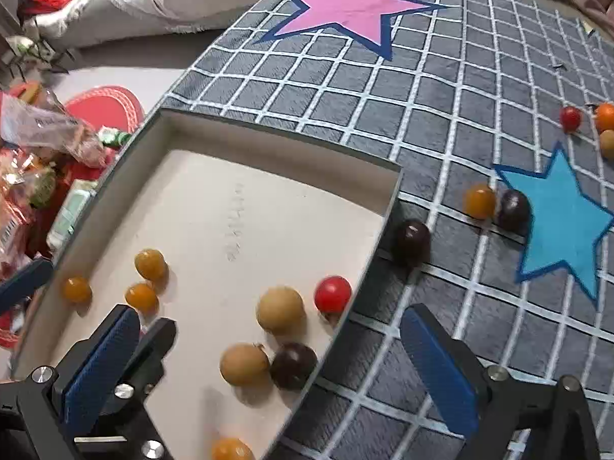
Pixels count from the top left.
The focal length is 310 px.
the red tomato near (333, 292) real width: 2.0 cm.
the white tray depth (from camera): 21.8 cm.
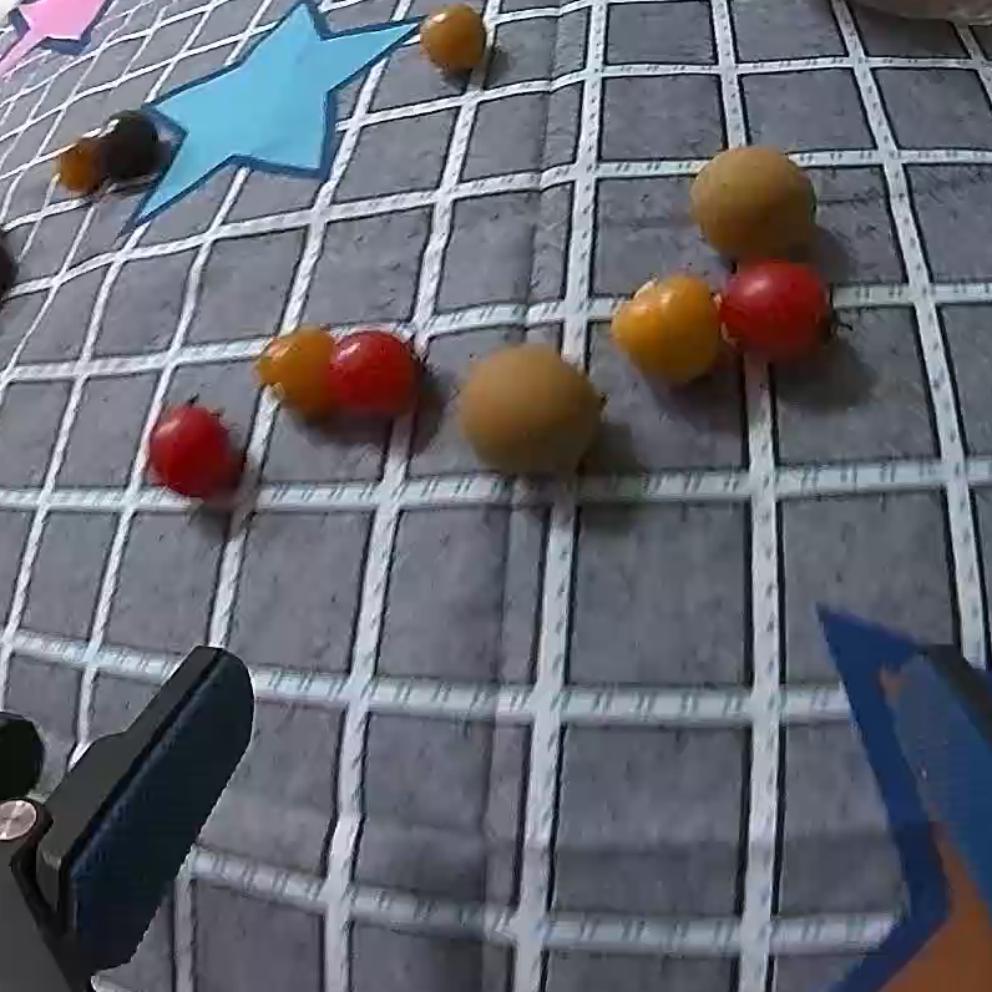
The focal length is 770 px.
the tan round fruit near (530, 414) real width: 2.7 cm.
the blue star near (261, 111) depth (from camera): 24.1 cm.
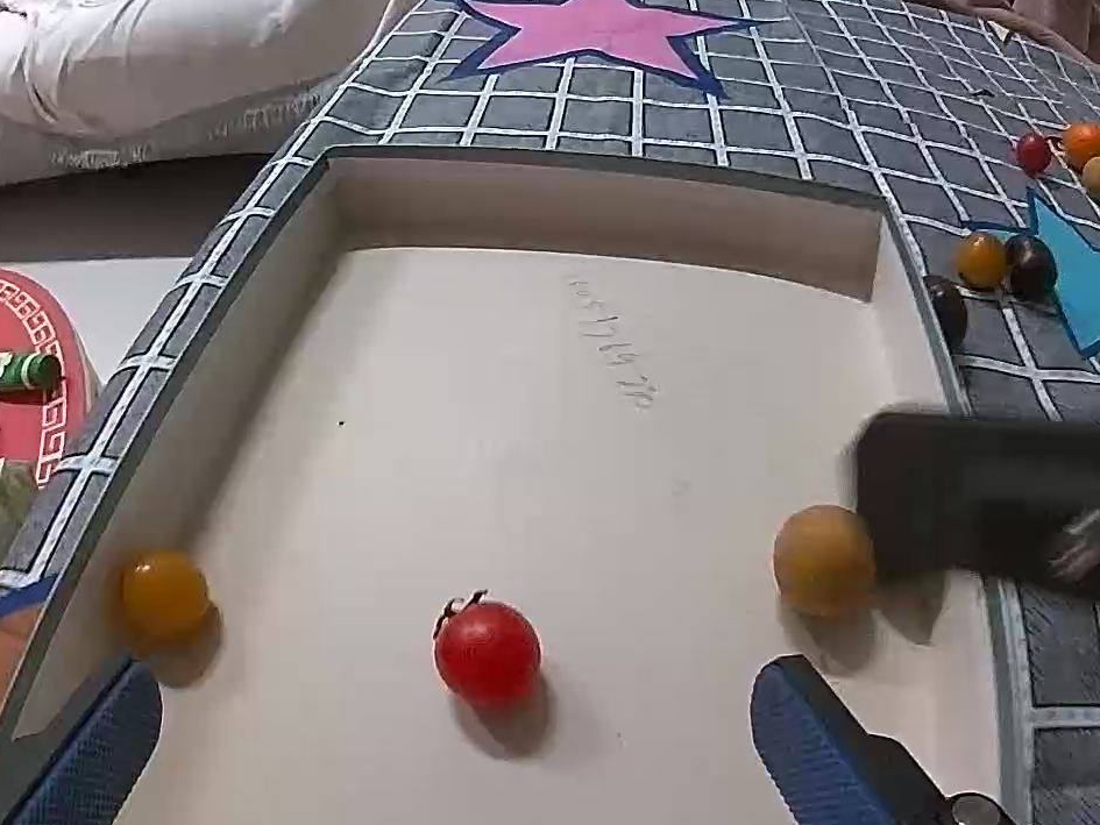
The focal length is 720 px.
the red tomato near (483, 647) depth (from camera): 14.1 cm.
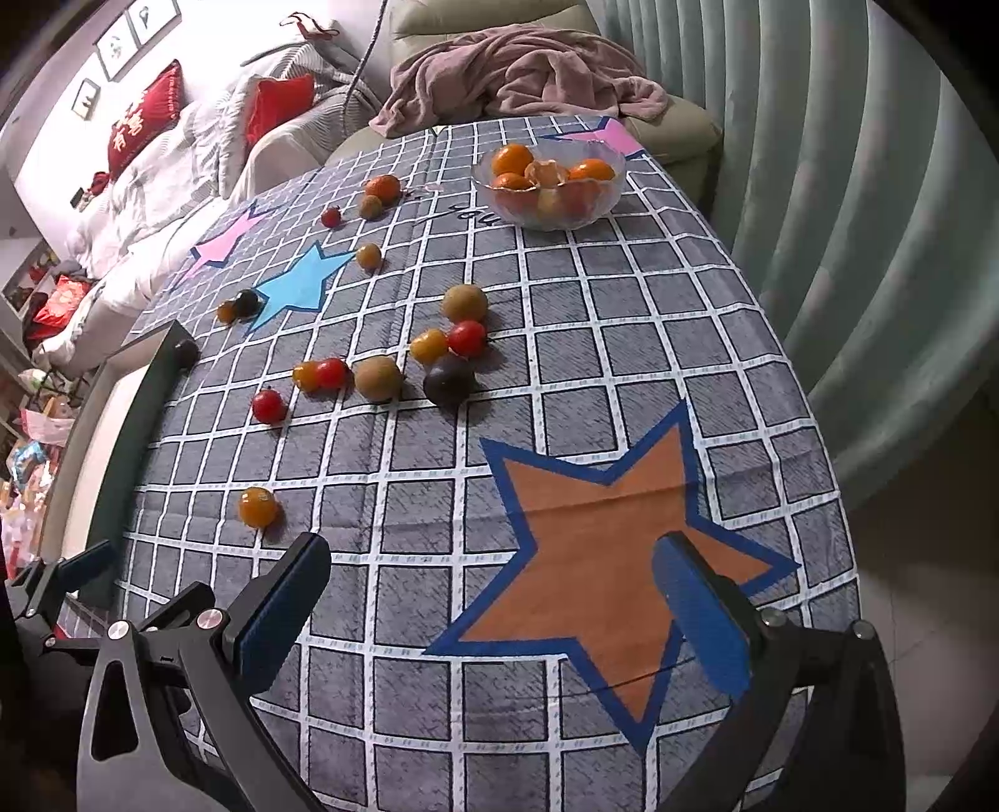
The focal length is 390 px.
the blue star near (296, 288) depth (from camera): 30.1 cm.
